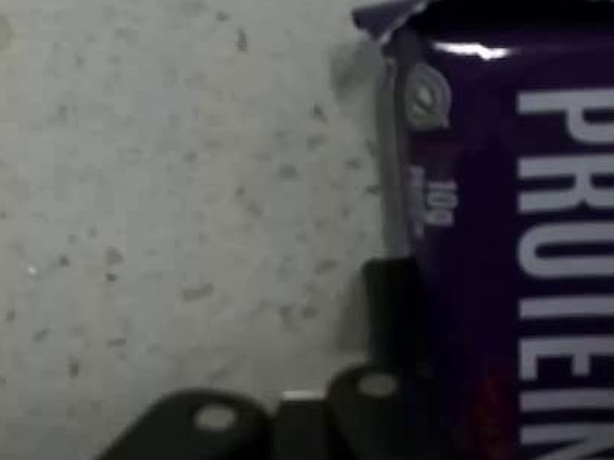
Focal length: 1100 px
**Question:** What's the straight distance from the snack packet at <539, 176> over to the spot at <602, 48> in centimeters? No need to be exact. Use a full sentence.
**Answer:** Measured point to point, the snack packet at <539, 176> and the spot at <602, 48> are 2 cm apart.

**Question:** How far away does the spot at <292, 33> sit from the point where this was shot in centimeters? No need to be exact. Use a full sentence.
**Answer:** Along the camera's viewing axis, the spot at <292, 33> is 17 cm out.

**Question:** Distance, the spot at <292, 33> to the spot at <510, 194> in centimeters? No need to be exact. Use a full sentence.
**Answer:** From the spot at <292, 33> to the spot at <510, 194> it is 4 cm.

